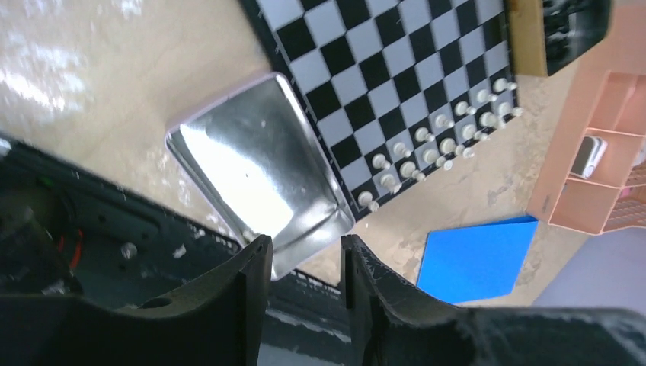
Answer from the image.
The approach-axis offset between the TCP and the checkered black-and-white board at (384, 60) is 24.3 centimeters.
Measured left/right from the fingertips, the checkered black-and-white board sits 6.7 centimeters to the right.
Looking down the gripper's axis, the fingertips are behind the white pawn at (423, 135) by 22.7 centimeters.
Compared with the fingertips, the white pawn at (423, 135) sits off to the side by 12.2 centimeters to the right.
